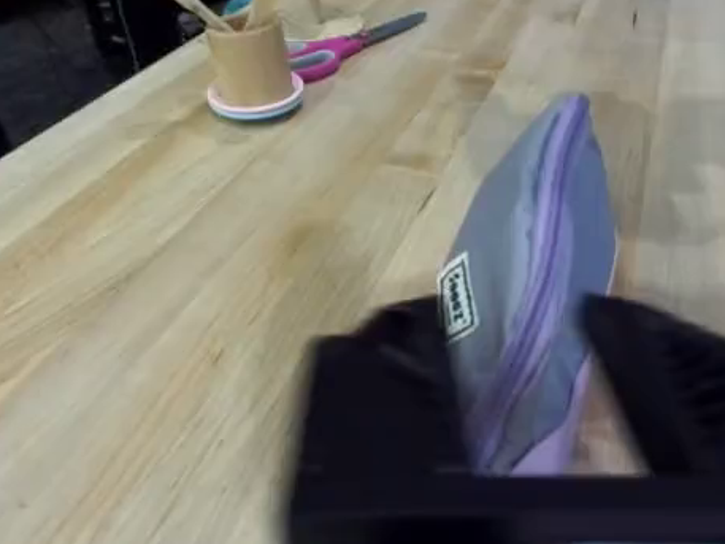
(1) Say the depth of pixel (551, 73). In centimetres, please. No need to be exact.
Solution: The camera is 53cm from pixel (551, 73).
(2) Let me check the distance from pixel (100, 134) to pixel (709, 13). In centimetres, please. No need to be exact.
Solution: Just about 64cm.
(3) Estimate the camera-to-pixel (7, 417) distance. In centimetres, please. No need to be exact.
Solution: Roughly 28cm from the viewpoint.
